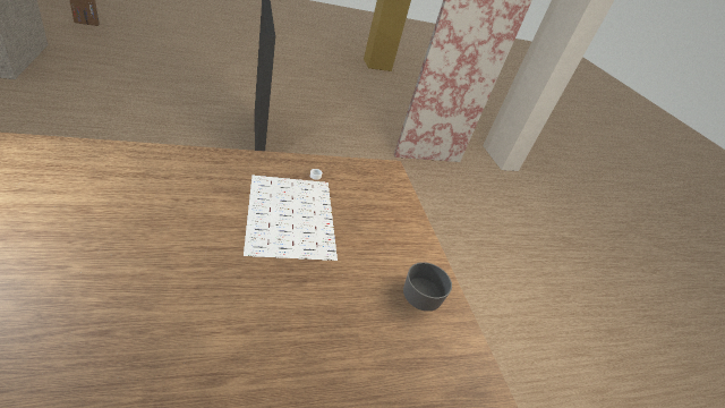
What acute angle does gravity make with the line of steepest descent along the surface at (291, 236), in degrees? 90 deg
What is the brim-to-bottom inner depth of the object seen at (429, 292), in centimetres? 5 cm
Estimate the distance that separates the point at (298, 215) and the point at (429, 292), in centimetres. 37 cm
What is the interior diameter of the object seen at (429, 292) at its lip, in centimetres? 10 cm
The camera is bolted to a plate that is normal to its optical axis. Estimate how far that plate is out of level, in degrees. 52 deg
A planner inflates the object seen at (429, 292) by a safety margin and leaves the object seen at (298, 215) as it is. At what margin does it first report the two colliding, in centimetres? 16 cm
